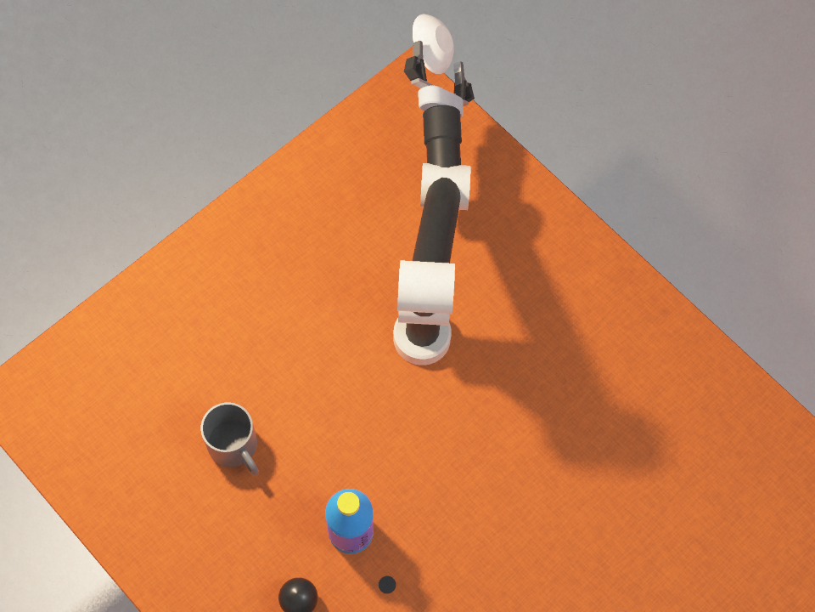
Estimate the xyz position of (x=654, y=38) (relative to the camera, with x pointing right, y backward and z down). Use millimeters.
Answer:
(620, -3486, -671)

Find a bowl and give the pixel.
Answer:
(434, 42)

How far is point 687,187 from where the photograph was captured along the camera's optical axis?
332.3 cm

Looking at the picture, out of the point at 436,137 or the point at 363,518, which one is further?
the point at 436,137

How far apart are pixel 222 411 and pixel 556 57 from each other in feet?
5.633

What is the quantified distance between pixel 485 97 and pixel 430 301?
5.403 ft

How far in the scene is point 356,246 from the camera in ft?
7.344

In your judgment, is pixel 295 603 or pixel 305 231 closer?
pixel 295 603

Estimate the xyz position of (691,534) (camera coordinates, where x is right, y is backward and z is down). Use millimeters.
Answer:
(423, -2063, 339)

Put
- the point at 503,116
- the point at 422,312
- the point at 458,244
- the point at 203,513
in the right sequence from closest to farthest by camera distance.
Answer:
1. the point at 422,312
2. the point at 203,513
3. the point at 458,244
4. the point at 503,116

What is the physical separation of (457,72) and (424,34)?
0.095 meters

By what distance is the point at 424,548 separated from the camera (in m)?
2.048

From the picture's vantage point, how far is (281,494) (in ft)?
6.814

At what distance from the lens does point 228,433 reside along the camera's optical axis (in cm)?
210.8

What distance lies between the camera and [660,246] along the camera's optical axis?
326.1cm

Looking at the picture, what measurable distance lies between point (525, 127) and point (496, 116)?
0.078 m

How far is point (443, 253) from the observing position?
6.305 feet

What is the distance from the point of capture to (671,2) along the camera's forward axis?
11.579 feet

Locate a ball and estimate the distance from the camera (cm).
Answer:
(298,596), 196.2 cm
